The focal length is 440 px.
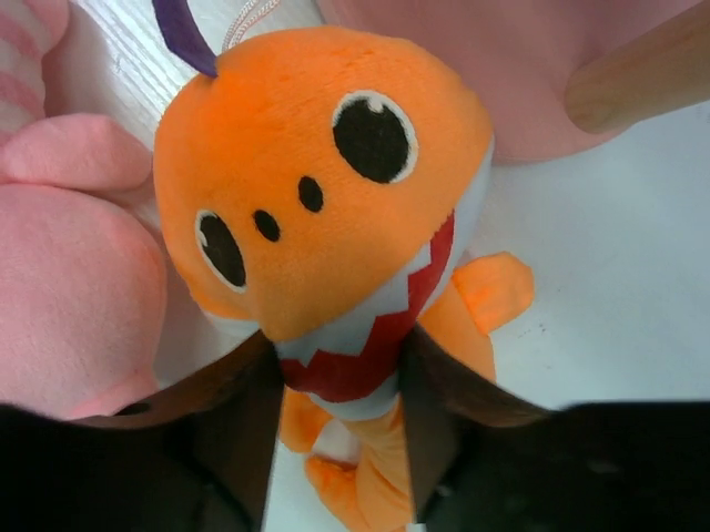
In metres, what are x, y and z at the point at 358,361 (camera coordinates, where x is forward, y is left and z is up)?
(0.119, 0.000, -0.025)

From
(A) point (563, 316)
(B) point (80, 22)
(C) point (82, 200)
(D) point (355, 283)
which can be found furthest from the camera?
(A) point (563, 316)

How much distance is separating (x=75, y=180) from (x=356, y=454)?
0.17 m

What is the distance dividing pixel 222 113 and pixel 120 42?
4.87 inches

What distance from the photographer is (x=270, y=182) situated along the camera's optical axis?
101mm

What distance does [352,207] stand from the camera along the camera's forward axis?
0.10 metres

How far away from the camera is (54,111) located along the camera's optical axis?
0.607 feet

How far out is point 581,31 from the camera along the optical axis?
0.19 metres

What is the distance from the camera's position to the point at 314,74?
10.3cm

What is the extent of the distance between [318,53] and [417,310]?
7.0 cm

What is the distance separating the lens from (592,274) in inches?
8.99

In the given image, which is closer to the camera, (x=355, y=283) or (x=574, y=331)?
(x=355, y=283)

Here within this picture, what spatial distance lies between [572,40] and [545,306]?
124 millimetres

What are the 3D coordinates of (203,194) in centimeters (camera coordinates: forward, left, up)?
(10.8, 3.8, 1.8)

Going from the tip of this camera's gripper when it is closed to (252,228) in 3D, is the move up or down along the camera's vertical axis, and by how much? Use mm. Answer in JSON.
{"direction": "up", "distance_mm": 29}

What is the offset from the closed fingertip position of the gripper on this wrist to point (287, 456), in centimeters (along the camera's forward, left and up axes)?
(6.4, 2.9, -7.2)

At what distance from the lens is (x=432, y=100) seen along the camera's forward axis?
0.354 feet

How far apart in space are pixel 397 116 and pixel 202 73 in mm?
51

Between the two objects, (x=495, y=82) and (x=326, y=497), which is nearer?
(x=495, y=82)

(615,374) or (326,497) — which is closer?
(326,497)

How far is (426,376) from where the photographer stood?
0.09 meters

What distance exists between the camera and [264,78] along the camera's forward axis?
10.4 cm

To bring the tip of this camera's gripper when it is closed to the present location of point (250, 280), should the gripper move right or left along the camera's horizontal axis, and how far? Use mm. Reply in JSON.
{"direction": "left", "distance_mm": 21}

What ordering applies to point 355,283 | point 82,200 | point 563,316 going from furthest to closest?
point 563,316, point 82,200, point 355,283

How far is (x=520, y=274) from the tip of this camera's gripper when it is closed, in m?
0.09

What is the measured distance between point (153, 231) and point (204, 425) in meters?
0.14

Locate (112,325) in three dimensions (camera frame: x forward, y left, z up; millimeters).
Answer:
(140, 78, -18)
